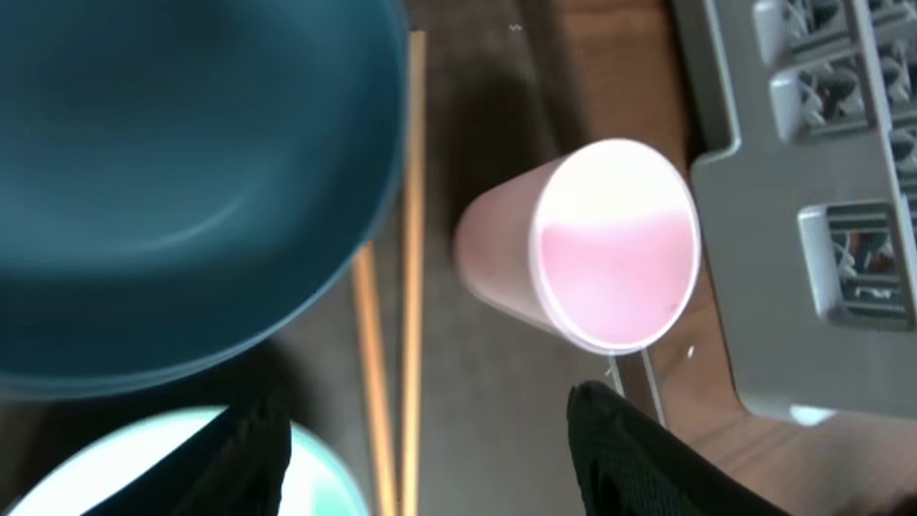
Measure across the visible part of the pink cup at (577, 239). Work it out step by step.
Real span ≈ 7.3 cm
Edge pixels: (545, 166), (628, 353)
Span in pixels = sqrt((628 - 545)^2 + (353 - 166)^2) = 205 px
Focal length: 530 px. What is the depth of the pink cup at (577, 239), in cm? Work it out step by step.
Depth = focal length * real span / span in pixels = 530 * 7.3 / 205 = 18.9 cm
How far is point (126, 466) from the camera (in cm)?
17.1
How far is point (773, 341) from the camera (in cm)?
30.2
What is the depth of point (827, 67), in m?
0.254
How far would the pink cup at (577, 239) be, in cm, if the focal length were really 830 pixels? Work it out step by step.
Depth = focal length * real span / span in pixels = 830 * 7.3 / 205 = 29.6 cm
